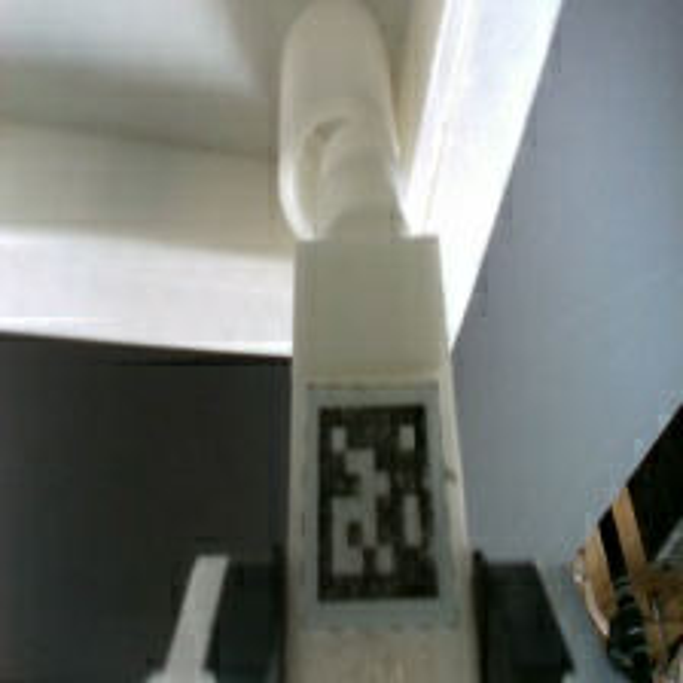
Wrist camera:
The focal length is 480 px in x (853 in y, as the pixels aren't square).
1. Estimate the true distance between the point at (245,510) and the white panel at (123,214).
14.8 cm.
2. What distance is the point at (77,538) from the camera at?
27.2 cm.
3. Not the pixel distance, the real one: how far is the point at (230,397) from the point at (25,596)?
18.4 cm.
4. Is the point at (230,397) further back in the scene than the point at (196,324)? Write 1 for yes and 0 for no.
1
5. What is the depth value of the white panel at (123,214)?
13.9 cm.
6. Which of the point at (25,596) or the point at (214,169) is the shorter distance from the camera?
The point at (214,169).
